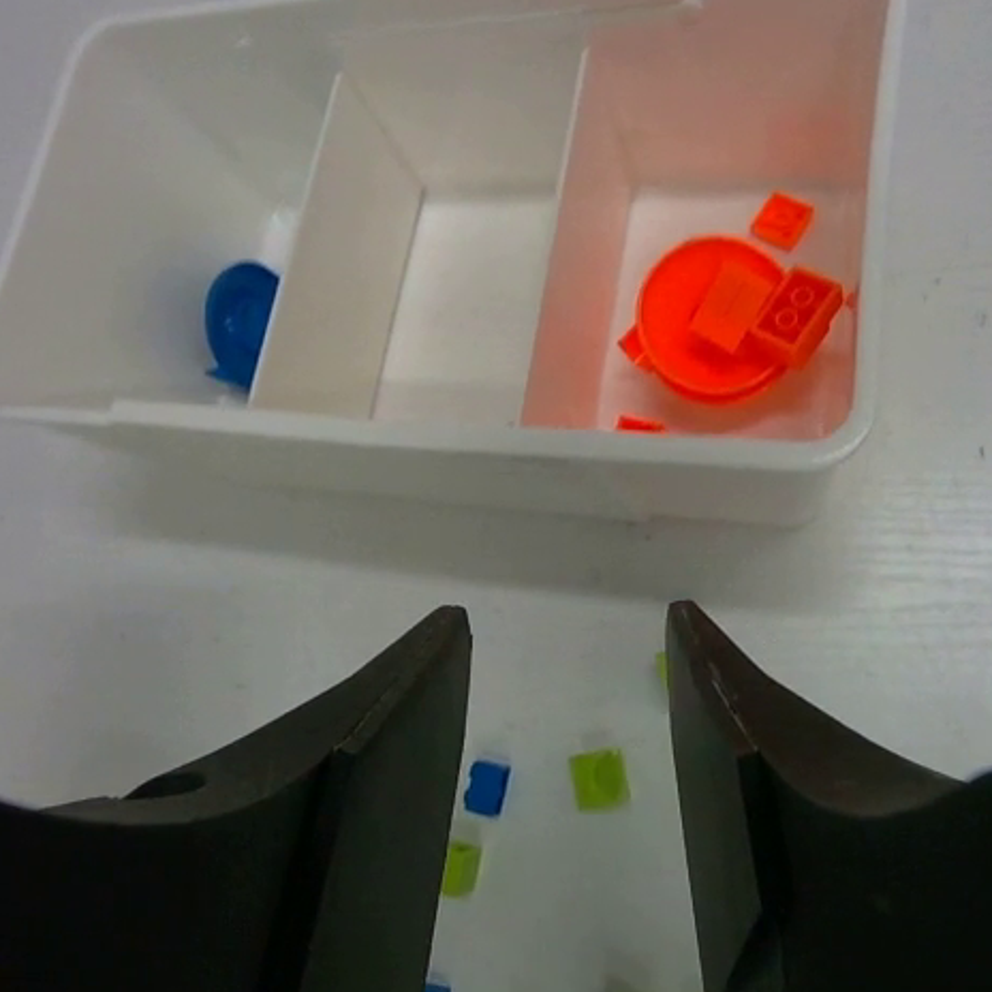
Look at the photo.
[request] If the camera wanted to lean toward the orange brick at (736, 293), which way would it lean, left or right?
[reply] right
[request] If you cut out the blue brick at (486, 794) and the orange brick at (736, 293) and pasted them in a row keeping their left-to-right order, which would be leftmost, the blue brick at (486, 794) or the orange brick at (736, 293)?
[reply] the blue brick
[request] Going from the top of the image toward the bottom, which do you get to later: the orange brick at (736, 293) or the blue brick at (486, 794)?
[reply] the blue brick
